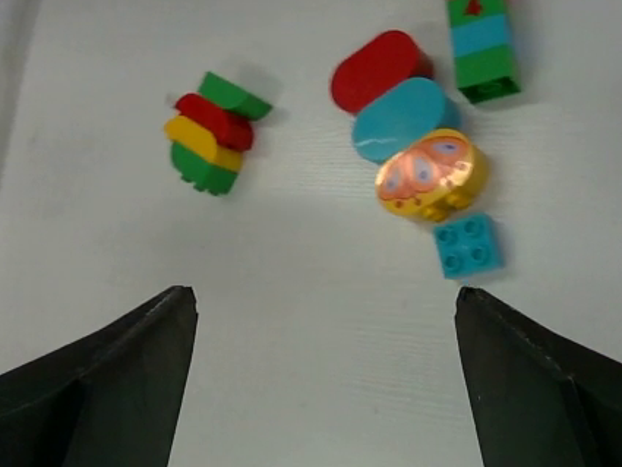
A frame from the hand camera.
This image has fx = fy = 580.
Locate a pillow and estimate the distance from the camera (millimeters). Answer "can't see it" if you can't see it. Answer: can't see it
